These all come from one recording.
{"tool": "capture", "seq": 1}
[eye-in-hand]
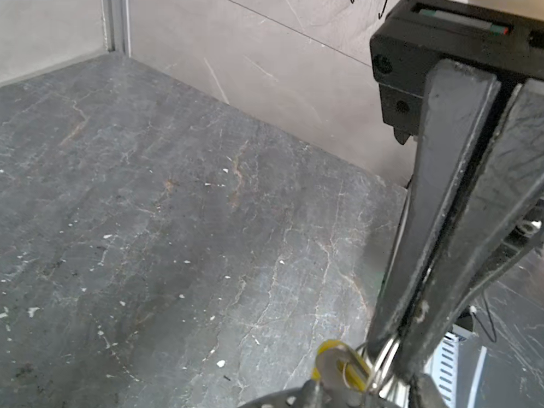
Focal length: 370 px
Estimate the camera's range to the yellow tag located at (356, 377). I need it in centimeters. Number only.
9.6
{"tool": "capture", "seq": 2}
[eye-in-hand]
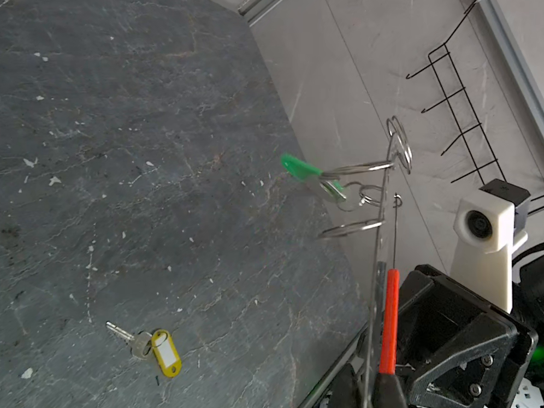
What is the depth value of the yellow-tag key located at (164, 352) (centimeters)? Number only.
43.8
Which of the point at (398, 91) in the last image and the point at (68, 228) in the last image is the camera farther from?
point at (398, 91) in the last image
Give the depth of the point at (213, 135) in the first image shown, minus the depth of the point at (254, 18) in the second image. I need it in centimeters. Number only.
-17.4
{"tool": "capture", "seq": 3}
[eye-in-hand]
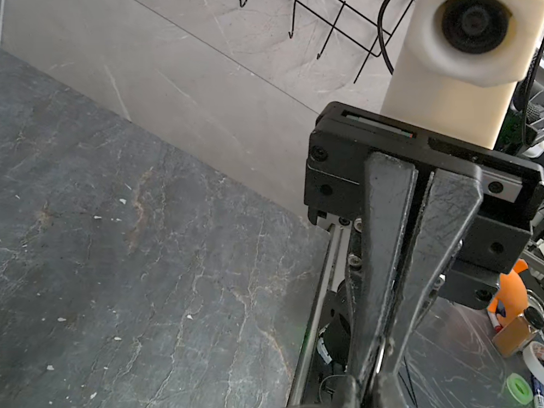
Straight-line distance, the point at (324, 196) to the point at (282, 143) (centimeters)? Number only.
60.4
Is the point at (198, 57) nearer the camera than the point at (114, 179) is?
no
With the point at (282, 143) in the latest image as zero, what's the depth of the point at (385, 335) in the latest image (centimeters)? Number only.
-66.2
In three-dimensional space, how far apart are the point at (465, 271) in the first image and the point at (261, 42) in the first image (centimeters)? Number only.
79.3
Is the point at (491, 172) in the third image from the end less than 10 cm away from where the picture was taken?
yes
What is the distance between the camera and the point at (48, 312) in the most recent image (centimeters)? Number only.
46.5
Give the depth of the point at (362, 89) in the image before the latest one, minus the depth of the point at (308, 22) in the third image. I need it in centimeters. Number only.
15.8
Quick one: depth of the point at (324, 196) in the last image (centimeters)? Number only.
17.4
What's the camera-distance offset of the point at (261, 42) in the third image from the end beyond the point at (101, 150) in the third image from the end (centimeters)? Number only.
12.4
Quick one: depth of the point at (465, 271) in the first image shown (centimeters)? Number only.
8.1
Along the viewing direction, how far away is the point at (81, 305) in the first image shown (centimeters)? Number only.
48.5
